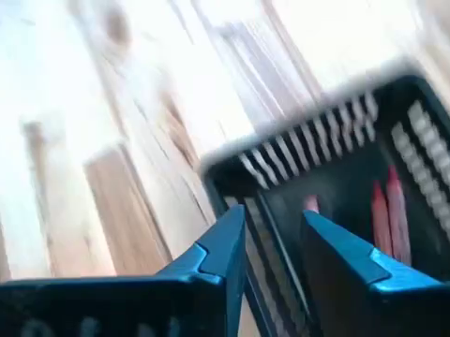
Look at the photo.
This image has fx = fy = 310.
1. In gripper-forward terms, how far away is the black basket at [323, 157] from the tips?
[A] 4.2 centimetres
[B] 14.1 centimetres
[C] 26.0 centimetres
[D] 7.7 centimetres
[D] 7.7 centimetres
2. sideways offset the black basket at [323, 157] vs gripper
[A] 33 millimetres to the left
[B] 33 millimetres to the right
[B] 33 millimetres to the right
